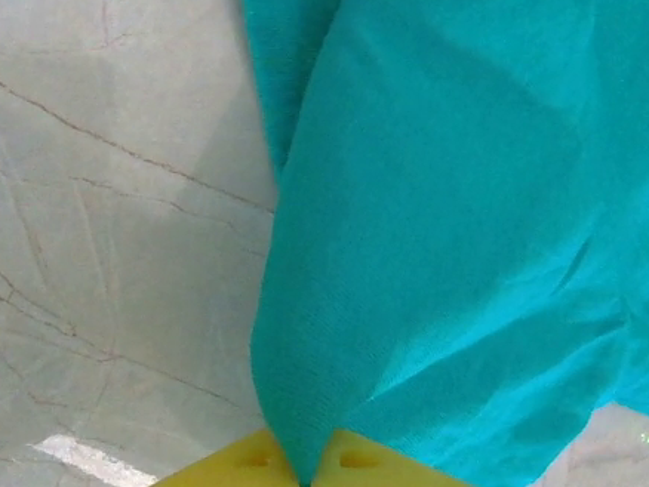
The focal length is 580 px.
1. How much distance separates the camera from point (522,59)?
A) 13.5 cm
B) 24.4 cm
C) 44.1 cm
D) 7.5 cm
A
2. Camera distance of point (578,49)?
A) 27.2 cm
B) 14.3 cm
B
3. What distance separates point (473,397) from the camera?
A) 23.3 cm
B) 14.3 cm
B
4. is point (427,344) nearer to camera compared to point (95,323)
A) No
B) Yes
A
